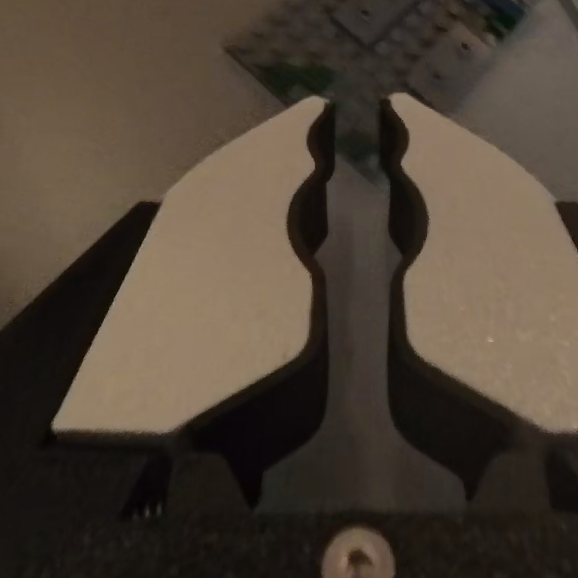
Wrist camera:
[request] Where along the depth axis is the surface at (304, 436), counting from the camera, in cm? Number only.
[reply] 8
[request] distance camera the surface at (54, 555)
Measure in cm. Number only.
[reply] 6
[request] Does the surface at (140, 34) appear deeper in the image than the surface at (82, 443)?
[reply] yes
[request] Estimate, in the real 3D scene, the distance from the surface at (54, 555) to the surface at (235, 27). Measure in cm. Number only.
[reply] 17
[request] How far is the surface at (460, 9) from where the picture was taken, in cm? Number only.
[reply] 19
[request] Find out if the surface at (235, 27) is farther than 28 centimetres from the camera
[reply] no
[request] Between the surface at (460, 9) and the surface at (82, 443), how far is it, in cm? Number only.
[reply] 18
